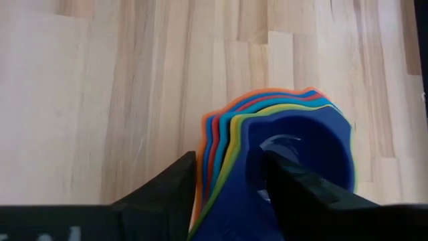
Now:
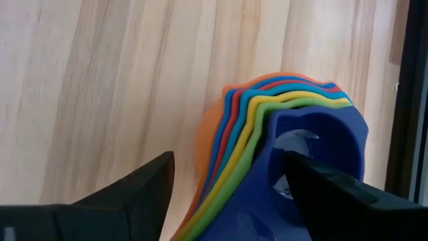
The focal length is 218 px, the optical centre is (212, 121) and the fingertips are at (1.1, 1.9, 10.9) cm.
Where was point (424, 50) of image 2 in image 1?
out of view
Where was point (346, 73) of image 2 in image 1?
[363, 92]
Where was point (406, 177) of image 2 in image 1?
out of view
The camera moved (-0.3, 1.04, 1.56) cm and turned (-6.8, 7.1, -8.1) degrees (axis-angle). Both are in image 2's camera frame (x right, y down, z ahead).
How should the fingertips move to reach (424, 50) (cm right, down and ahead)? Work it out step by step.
Same point in image 1: out of view, so can't triangulate
Depth ≈ 19.8 cm
Right of the camera ≈ 19.5 cm
Down from the camera ≈ -6.6 cm
Offset = (right, down, depth) - fingertips = (19.5, -6.6, 19.8) - (1.1, 1.9, 10.9) = (18.4, -8.5, 8.9) cm
Between the fingers? no
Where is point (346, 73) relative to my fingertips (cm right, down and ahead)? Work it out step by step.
Same point in image 1: (363, 92)
Lens distortion: small
With the camera's turn undone = (363, 92) rotated by (6.8, -7.1, 8.1) degrees = (332, 87)
Parallax in x = 332 - 346 = -14 px
Pixels from centre = 332 - 212 = 120 px
Depth = (focal length × move right - pixels from centre × move ahead) / parallax = (218 × (-0.3) - 120 × 1.56) / (-14) = (-65.4 - 187.2) / (-14) = -252.6 / (-14) = 18.0 cm
Right of the camera = (x - centre x) × depth / focal length = (346 - 212) × 18.0 / 218 = 11.1 cm
Down from the camera = (y - centre y) × depth / focal length = (73 - 121) × 18.0 / 218 = -4.0 cm
Offset = (right, down, depth) - fingertips = (11.1, -4.0, 18.0) - (1.1, 1.9, 10.9) = (10.0, -5.9, 7.1) cm
Between the fingers? no
